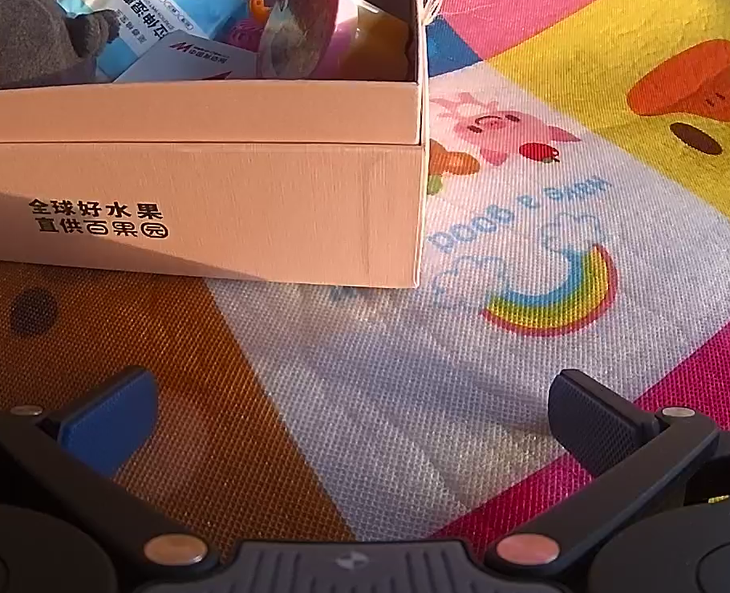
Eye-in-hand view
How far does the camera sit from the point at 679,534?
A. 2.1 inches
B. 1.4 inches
A

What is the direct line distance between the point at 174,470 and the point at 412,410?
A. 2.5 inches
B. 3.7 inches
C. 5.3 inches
A

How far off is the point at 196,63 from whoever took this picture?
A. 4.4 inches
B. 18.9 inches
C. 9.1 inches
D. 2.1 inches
C

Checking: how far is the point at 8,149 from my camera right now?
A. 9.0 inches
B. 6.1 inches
B

